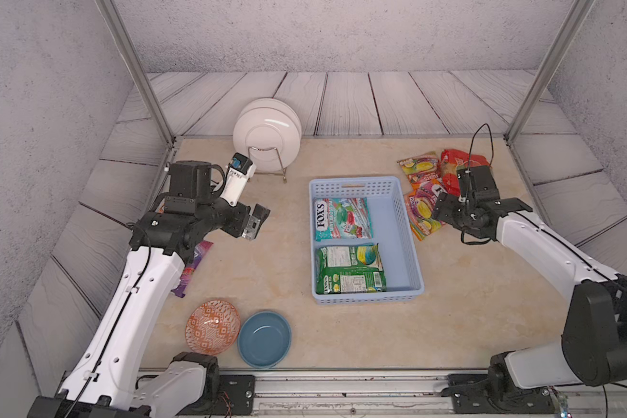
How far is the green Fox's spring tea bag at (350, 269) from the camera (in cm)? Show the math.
Edge pixels: (349, 245), (351, 293)
Physical span ~ 11.7 cm
Span in the image = sqrt((351 - 349)**2 + (293 - 245)**2) = 48 px
Focal length ~ 360 px
Depth = focal length * physical span / span in the image = 360 * 11.7 / 48 = 87.8 cm
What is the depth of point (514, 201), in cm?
64.8
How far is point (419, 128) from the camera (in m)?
1.255
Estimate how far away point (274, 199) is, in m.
1.077
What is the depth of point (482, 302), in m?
0.876
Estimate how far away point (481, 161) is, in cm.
110.0
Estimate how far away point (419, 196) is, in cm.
104.3
